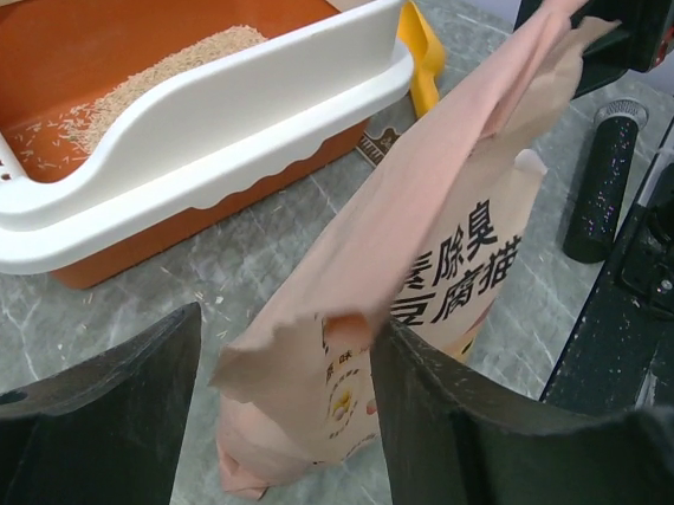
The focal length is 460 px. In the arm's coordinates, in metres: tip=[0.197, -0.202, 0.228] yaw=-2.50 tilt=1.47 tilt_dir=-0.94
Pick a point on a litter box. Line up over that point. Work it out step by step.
Litter box: pixel (25, 50)
Going straight down, the gripper lands at: (272, 454)
Offset right in the picture ≈ -0.249 m
Offset up in the picture ≈ 0.331 m
Picture right, in the arm's axes = (cos(yaw), sin(yaw)) = (cos(-2.50), sin(-2.50)) = (-0.801, -0.598)
Picture up, in the arm's axes = (-sin(yaw), cos(yaw)) = (0.598, -0.801)
Move = offset right · picture right + offset up · picture up = -0.249 · (-0.801, -0.598) + 0.331 · (0.598, -0.801) = (0.397, -0.116) m
Target = tip + move = (0.197, -0.202) + (0.397, -0.116) = (0.594, -0.318) m
Distance to move = √(0.397² + (-0.116)²) = 0.414 m
Lined up to begin with (within 0.02 m)? 0.414 ≥ 0.02, so no
